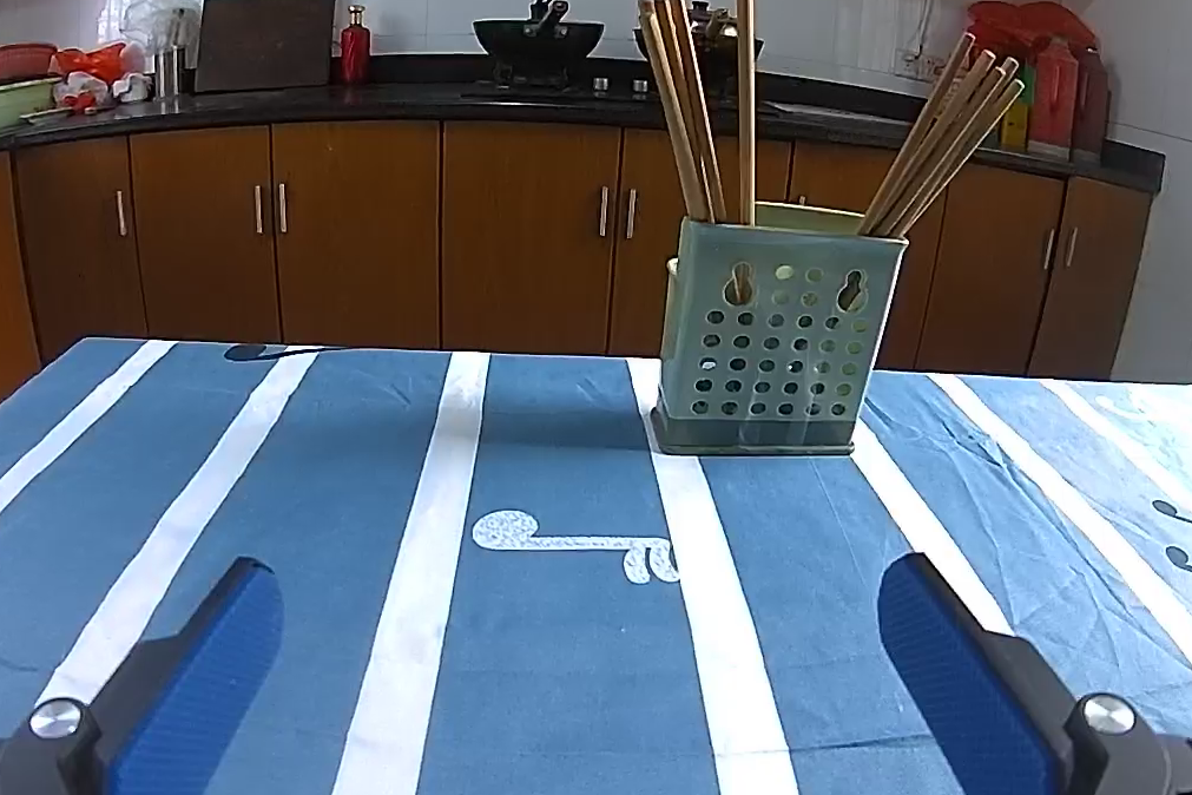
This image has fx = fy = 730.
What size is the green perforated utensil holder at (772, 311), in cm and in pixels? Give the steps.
Actual span ≈ 15.6 cm
Opposite edges: (767, 453), (791, 206)
Span in pixels = √((791 − 767)² + (453 − 206)²) = 248 px
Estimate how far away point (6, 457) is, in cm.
35.2
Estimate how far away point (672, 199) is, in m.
1.545
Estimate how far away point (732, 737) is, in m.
0.242
